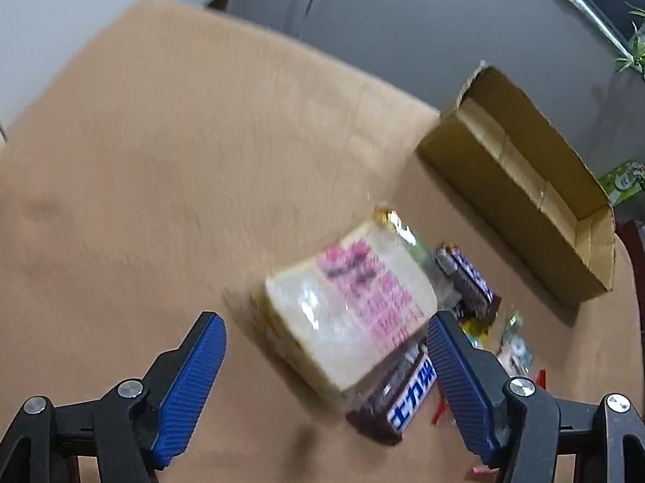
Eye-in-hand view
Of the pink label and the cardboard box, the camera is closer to the pink label.
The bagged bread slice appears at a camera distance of 7.5 inches.
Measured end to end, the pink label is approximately 2.8 inches.
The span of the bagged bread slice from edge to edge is 2.8 inches.
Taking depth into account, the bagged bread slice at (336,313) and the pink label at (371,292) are 1.0 inches apart.
